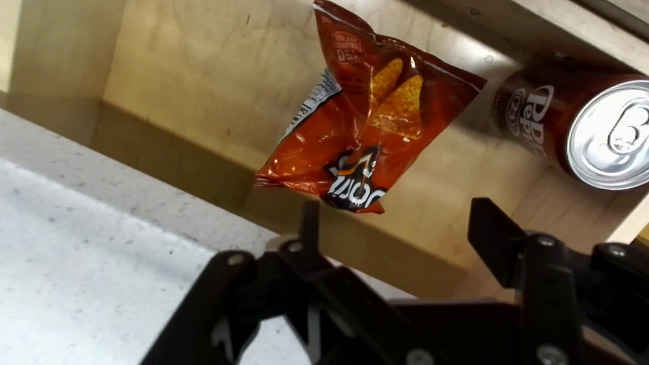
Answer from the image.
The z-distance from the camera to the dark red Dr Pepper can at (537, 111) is 20.8 cm.
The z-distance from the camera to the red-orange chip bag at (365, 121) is 22.5 cm.
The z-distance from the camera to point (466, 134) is 28.6 cm.
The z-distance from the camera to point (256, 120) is 29.5 cm.
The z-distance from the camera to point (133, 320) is 17.5 cm.
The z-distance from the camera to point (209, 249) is 16.0 cm.
